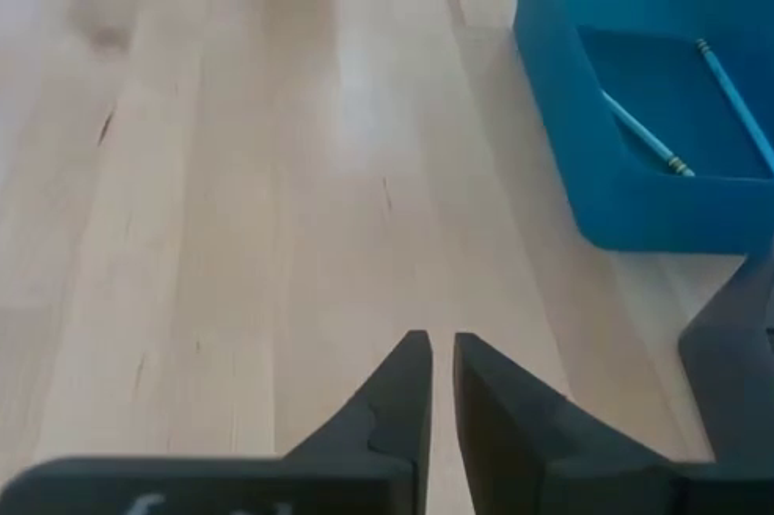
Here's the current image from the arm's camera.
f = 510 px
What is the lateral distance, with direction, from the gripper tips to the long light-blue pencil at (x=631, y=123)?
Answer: Right 15.7 centimeters.
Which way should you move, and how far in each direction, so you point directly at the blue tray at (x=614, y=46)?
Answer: Right 17.5 centimeters and up 8.9 centimeters.
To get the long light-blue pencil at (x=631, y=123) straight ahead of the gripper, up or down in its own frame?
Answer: Up.
